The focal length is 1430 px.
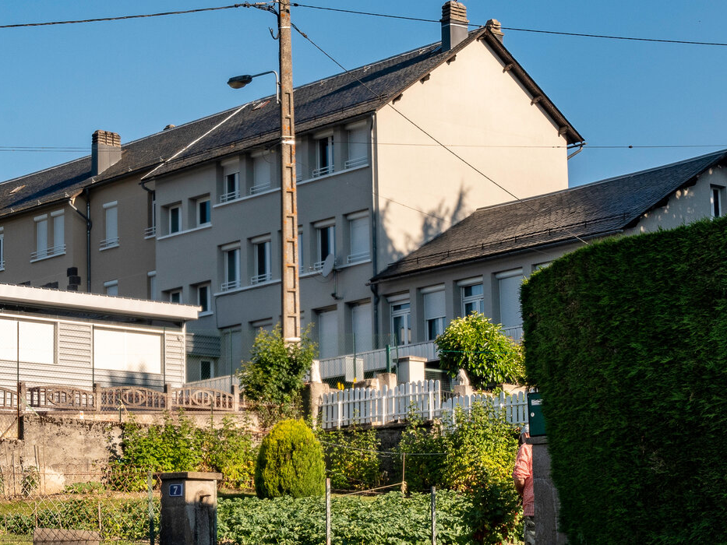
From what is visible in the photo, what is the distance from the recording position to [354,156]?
130 ft

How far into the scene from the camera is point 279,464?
79.2 feet

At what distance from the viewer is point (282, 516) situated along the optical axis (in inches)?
757

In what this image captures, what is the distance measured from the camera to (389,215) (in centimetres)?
3879

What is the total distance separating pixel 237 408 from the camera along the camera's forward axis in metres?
30.2

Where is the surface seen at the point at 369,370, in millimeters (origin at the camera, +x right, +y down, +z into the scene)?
(151, 2437, 35812)

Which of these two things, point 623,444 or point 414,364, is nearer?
point 623,444

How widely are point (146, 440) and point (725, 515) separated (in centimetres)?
1815

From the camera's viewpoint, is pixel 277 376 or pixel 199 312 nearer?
pixel 277 376

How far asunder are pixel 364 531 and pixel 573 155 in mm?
29187

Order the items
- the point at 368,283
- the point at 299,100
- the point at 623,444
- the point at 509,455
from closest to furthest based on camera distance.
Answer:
the point at 623,444 → the point at 509,455 → the point at 368,283 → the point at 299,100

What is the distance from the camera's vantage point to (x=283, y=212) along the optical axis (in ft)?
91.9

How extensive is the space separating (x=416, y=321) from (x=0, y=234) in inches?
797

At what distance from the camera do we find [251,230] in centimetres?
4131

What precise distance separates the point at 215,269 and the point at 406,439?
17962mm

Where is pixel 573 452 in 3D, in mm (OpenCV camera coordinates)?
(1802, 1556, 12512)

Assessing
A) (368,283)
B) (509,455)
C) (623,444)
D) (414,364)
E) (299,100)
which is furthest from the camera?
(299,100)

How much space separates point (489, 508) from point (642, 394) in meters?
4.76

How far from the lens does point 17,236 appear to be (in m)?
50.1

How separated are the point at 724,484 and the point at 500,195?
103 ft

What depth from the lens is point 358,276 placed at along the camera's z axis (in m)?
39.0

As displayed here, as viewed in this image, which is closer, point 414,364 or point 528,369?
point 528,369

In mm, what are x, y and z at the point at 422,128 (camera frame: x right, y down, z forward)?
(1650, -4049, 40331)
